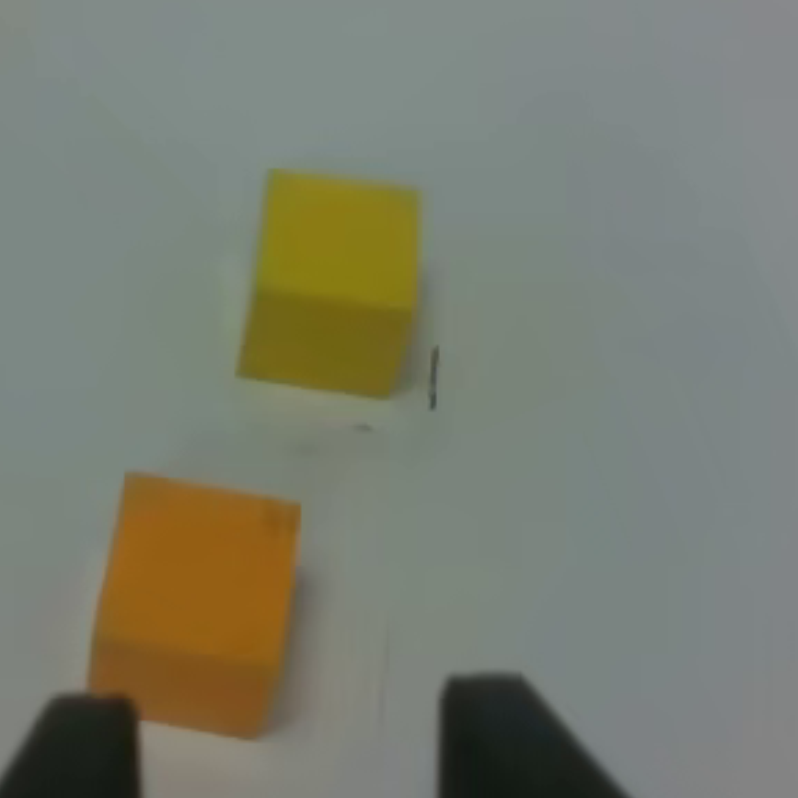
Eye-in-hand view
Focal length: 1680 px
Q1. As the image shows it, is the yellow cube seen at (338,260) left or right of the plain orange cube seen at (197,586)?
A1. Right

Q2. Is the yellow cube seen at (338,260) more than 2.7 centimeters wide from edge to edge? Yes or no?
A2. Yes

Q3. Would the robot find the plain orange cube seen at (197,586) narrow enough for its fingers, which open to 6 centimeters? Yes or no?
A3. Yes

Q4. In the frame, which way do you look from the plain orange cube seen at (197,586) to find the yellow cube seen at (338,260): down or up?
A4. Up

